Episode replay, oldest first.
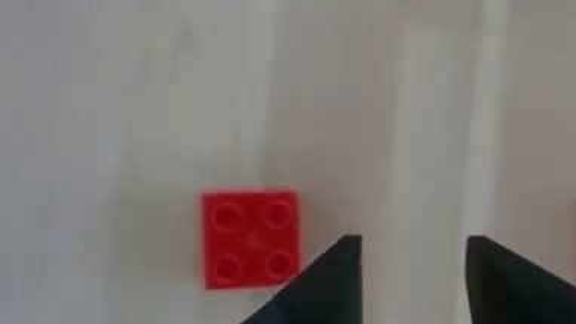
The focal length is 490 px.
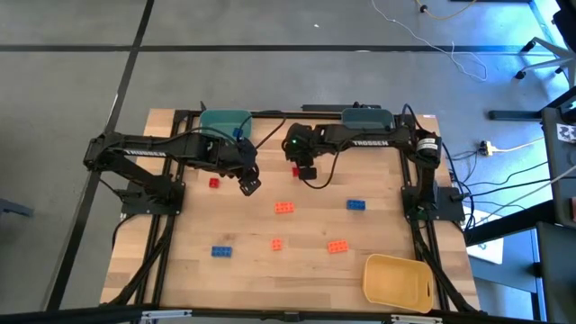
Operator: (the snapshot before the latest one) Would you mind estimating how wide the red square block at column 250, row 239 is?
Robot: About 0.030 m.
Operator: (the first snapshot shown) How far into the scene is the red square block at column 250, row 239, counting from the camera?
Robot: About 0.159 m.
